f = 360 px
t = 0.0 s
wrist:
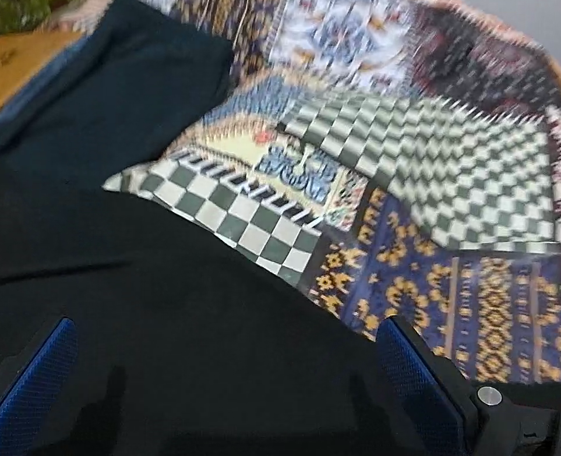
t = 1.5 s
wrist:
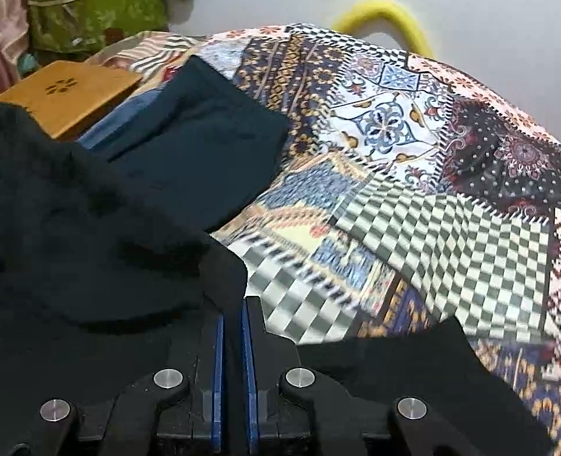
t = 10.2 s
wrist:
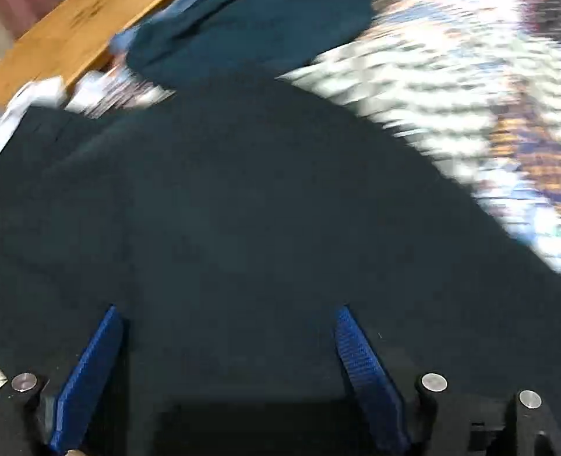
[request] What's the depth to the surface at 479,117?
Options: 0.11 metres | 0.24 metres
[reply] 0.24 metres
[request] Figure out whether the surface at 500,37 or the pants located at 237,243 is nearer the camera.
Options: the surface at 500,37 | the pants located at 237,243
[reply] the pants located at 237,243
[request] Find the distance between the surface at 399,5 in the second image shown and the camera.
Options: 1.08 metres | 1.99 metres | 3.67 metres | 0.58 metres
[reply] 1.08 metres
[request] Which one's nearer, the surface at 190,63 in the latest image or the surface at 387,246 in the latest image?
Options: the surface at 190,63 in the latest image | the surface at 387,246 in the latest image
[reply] the surface at 387,246 in the latest image
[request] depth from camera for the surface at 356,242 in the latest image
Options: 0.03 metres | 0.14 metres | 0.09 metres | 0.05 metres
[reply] 0.14 metres
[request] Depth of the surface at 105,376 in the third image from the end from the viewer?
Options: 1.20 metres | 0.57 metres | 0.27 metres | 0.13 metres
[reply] 0.13 metres
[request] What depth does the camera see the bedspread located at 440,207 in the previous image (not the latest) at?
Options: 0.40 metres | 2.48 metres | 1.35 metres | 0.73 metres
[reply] 0.40 metres
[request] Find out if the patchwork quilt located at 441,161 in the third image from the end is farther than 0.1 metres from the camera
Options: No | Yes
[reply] Yes
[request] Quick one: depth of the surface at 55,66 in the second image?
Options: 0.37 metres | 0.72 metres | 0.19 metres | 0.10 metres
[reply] 0.72 metres
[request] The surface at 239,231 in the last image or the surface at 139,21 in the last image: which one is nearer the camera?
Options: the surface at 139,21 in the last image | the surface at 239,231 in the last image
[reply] the surface at 239,231 in the last image
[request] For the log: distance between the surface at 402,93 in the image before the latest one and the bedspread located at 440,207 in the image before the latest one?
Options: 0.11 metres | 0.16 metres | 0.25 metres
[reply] 0.25 metres
